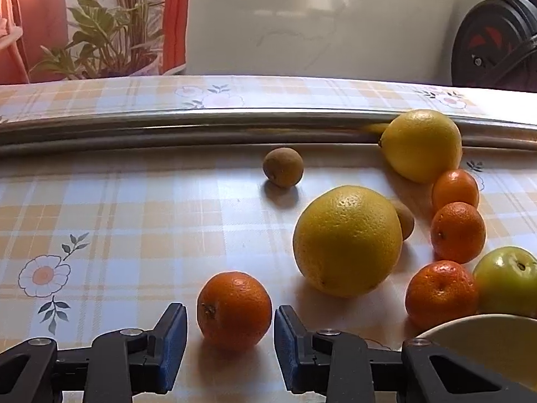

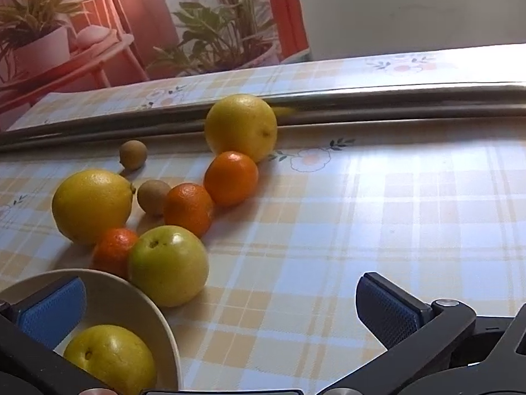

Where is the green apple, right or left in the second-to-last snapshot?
right
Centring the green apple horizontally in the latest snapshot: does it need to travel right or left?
right
